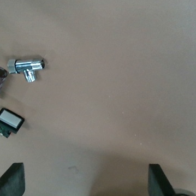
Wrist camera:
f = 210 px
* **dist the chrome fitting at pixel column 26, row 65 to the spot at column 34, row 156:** 23.8 cm.
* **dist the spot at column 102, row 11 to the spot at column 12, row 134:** 32.2 cm.
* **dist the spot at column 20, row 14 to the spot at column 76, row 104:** 17.8 cm.
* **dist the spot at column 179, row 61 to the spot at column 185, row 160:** 22.6 cm.
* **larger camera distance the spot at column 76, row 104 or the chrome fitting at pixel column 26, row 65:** The spot at column 76, row 104.
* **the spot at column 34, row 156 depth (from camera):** 48.9 cm.
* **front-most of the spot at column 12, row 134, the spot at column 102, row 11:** The spot at column 102, row 11.
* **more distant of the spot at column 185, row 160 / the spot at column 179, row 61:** The spot at column 185, row 160.
